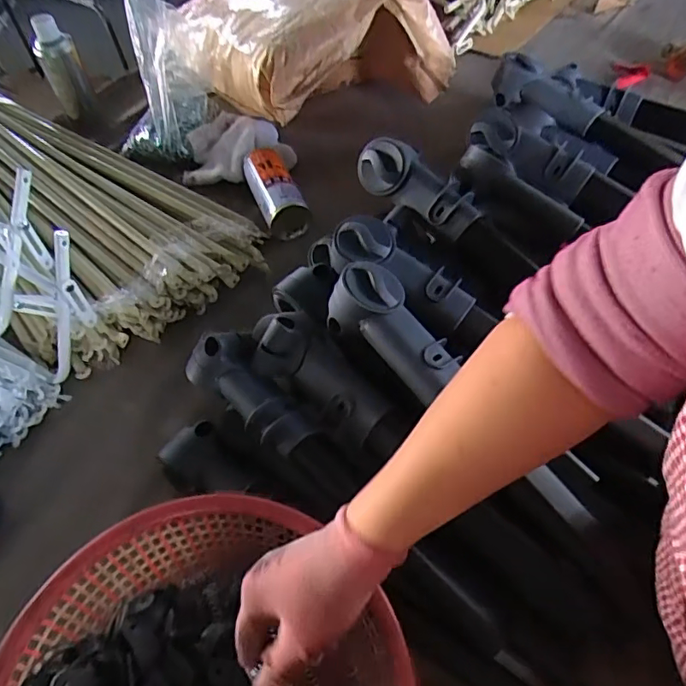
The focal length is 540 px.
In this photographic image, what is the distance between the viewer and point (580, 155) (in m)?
0.686

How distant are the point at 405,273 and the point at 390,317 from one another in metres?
0.073

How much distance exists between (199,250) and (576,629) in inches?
23.72

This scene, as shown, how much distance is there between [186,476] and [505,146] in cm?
55.3

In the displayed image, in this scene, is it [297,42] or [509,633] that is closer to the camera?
[509,633]

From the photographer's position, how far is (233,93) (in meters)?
0.896

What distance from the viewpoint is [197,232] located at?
29.24 inches

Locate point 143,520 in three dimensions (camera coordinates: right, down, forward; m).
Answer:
(-0.169, 0.150, 0.455)

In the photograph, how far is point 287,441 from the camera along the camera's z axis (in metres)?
0.503

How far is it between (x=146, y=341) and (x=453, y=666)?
0.512 metres

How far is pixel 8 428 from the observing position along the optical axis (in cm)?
59.7

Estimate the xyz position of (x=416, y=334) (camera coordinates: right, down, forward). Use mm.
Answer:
(69, -8, 507)

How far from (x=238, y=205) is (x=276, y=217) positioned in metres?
0.162

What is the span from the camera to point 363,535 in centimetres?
33.7

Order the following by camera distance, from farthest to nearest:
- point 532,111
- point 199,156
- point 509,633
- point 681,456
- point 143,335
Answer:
1. point 199,156
2. point 532,111
3. point 143,335
4. point 509,633
5. point 681,456

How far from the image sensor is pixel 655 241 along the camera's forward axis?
0.839ft

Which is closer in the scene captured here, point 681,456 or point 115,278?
point 681,456

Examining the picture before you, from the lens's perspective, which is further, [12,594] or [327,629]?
[12,594]

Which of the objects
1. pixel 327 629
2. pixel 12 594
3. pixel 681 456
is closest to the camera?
pixel 681 456

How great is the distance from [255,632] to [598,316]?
296mm

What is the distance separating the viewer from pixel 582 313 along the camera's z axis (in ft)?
0.951

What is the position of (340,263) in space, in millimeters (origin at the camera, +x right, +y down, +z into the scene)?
(-3, -82, 557)

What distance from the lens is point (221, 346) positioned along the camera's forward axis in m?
0.528
